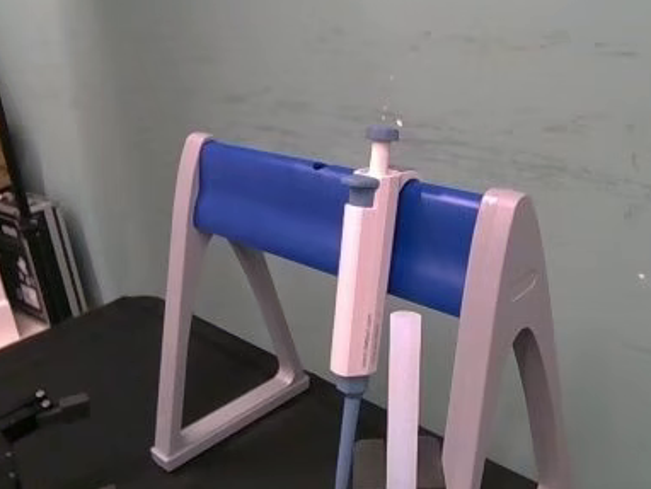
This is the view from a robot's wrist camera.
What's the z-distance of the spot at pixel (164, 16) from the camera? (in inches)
It's roughly 44.4 inches from the lens.
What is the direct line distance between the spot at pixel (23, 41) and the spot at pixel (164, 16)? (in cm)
Approximately 59.8 centimetres.
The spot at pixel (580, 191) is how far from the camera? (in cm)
It's about 71.0 centimetres away.
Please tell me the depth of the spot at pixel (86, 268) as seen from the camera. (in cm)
Roughly 173.0 centimetres.
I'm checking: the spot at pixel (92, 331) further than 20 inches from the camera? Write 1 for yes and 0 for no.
1
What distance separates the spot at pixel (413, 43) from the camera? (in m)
About 0.794 metres from the camera.
